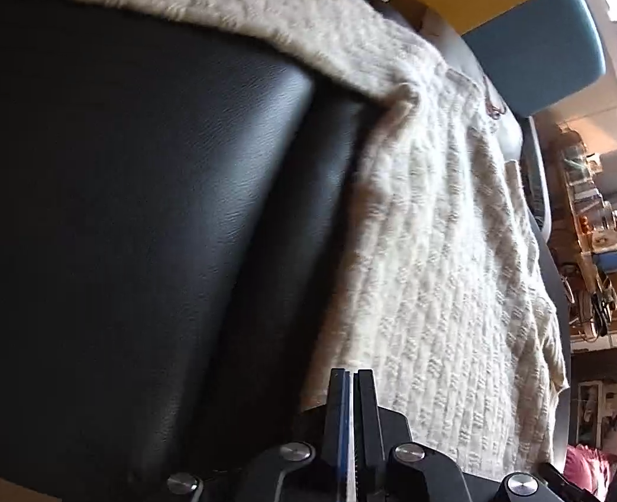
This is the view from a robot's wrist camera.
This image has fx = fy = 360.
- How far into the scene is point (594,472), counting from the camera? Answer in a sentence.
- The depth is 86.5 cm.
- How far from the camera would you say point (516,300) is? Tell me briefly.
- About 34.9 cm.
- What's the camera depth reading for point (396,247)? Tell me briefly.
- Approximately 22.2 cm.
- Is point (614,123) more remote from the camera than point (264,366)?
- Yes.
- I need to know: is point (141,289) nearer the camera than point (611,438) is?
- Yes.
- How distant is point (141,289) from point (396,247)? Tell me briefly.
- Best guess: 15.0 cm.
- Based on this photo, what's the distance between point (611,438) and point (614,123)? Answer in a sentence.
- I get 223.8 cm.
